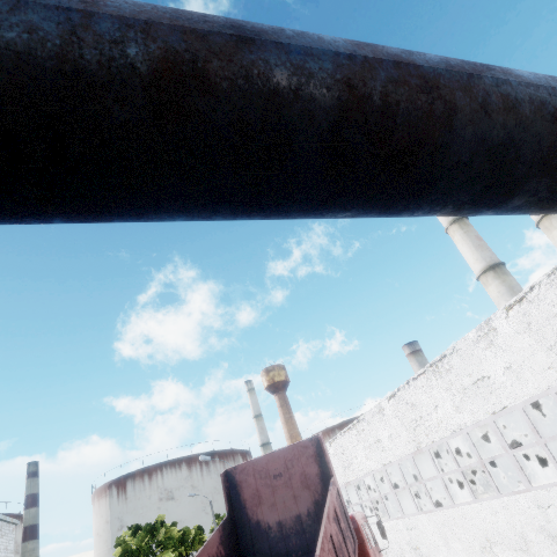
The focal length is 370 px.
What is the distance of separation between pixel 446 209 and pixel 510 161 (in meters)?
0.26

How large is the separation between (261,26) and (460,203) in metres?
0.95

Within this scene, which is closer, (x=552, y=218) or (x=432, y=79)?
(x=432, y=79)

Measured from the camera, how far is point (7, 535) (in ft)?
96.8

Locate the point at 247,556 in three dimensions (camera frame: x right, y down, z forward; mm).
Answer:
(-813, 7178, 8906)

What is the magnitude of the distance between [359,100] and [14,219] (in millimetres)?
1020

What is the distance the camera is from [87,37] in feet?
2.87

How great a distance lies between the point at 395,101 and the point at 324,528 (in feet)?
24.0

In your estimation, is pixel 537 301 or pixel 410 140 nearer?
pixel 410 140

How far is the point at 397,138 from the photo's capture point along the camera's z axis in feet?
3.94

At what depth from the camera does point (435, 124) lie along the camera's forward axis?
1.24m

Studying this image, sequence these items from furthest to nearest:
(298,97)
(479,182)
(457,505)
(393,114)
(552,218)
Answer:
(552,218) > (457,505) > (479,182) > (393,114) > (298,97)

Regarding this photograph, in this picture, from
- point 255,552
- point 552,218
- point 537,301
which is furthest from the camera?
point 552,218

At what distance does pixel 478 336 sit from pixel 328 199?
45.9 ft

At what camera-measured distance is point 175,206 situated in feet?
3.62

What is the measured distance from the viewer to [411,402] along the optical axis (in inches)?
651

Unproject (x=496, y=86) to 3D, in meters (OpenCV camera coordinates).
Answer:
(0.75, -0.66, 1.36)

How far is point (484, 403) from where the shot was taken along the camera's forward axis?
13020 mm

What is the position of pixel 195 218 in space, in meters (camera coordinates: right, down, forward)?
(-0.27, -0.19, 1.21)

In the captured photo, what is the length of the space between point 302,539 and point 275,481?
1538 millimetres

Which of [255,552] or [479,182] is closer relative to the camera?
[479,182]

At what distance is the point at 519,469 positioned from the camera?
39.0 ft

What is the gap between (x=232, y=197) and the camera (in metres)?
1.13
